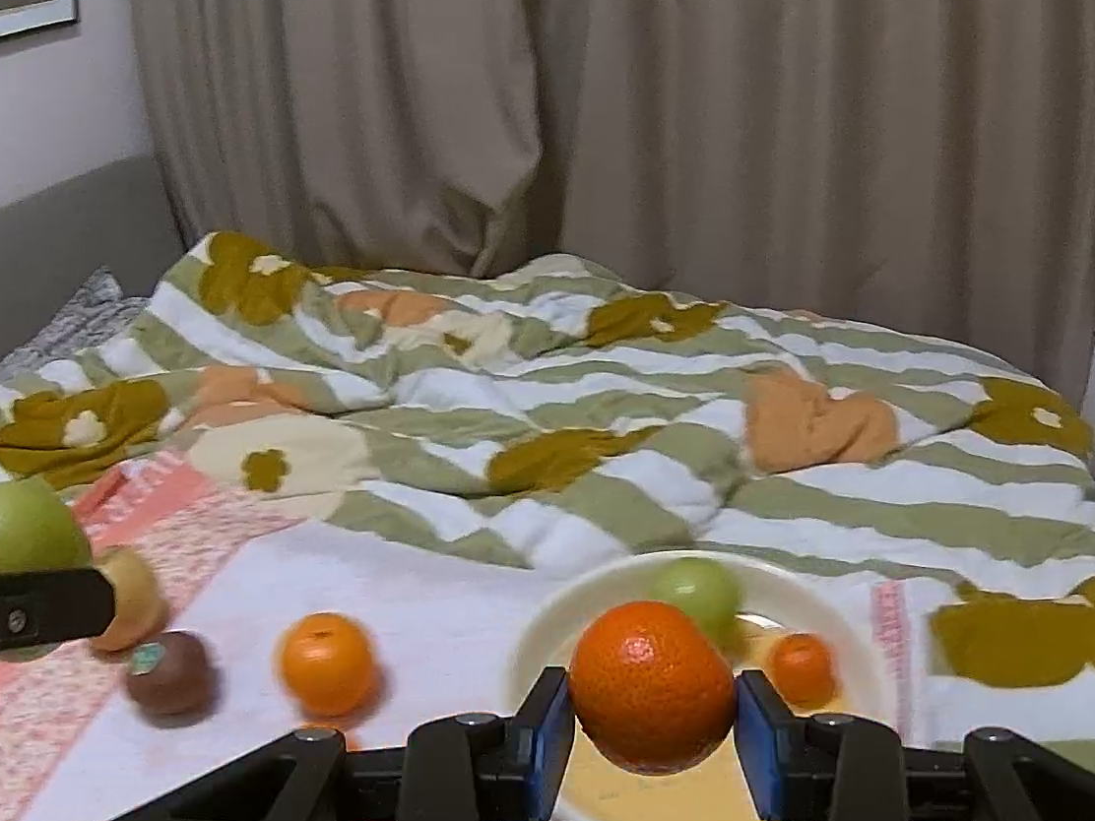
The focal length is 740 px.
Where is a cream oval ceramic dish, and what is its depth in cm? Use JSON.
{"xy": [695, 815], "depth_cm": 33.4}
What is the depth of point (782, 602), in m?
0.43
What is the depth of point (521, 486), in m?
0.88
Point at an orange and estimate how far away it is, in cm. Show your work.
Pixel: (651, 686)
Edge pixels: (590, 624), (708, 755)
Size in pixels = √((708 − 590)² + (755 − 624)²) = 176 px
Actual size ≈ 3.3 cm
Distance = focal length × actual size / size in pixels = 740 × 3.3 / 176 = 13.9 cm
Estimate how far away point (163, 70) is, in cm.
126.7
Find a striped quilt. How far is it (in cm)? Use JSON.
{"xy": [552, 414], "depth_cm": 102.0}
